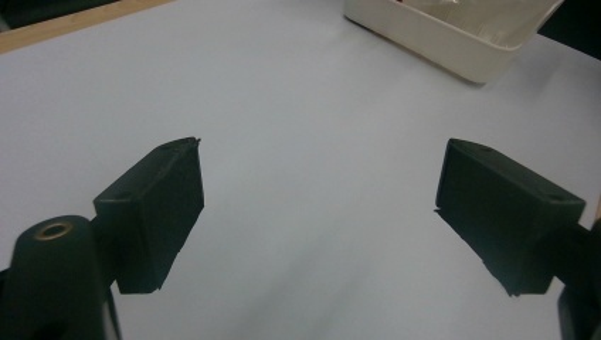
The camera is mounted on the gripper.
[INFO] sensor-to-spot at (559, 148) distance (cm): 31.4
[INFO] the spot at (435, 254) depth (from camera) (cm): 22.2
[INFO] the spot at (387, 72) depth value (cm): 35.5
[INFO] camera depth of the spot at (217, 132) (cm): 26.8
[INFO] camera depth of the spot at (267, 242) (cm): 21.1
[INFO] the spot at (282, 206) range from camera (cm): 23.1
[INFO] the spot at (129, 305) depth (cm): 17.7
